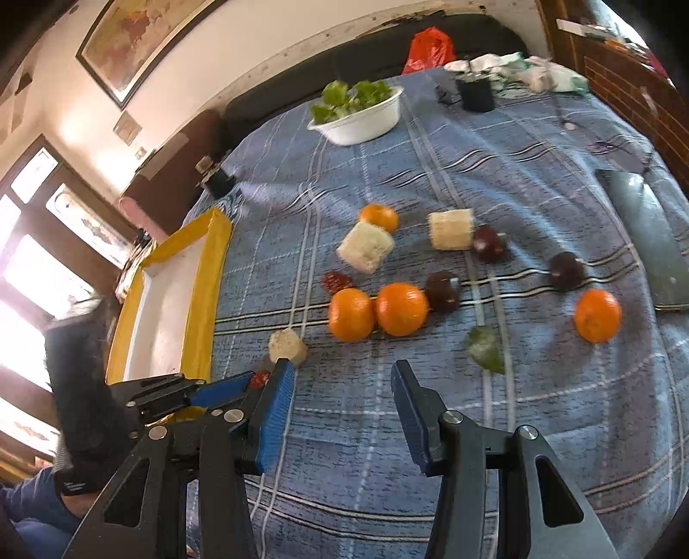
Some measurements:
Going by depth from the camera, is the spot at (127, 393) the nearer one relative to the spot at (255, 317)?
Yes
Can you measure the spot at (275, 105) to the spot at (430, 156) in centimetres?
149 cm
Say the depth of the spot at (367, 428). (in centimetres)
16 cm
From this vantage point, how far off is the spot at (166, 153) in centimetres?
113 cm
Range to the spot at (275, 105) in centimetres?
126 cm
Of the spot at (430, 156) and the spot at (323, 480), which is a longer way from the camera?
The spot at (430, 156)
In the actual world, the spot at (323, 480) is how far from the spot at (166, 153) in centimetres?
171 cm
